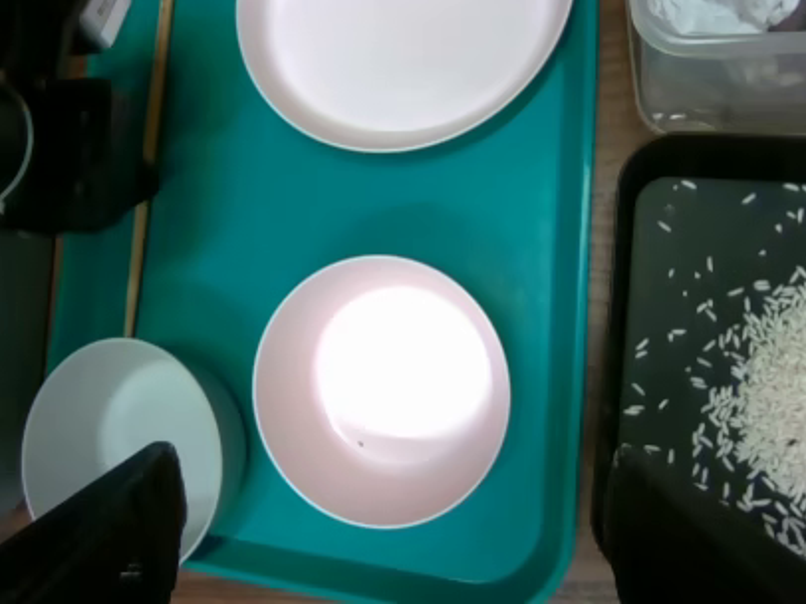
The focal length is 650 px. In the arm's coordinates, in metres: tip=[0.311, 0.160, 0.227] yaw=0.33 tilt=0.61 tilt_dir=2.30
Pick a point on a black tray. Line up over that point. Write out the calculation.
Black tray: pixel (681, 545)
Where the gripper would land: (512, 377)
Gap right in the image ~ 0.038 m
Gap up in the image ~ -0.001 m
Image right, in the arm's axes = (cos(yaw), sin(yaw)) = (cos(0.33), sin(0.33)) = (0.946, 0.324)
Image up, in the arm's axes = (-sin(yaw), cos(yaw)) = (-0.324, 0.946)
Move = gap right * image right + gap up * image up = 0.038 * (0.946, 0.324) + (-0.001) * (-0.324, 0.946) = (0.036, 0.011) m
Goal = tip + move = (0.311, 0.160) + (0.036, 0.011) = (0.347, 0.171) m
Length of the move = sqrt(0.036**2 + 0.011**2) = 0.038 m
Lined up to begin with (within 0.02 m)? 0.038 >= 0.02, so no
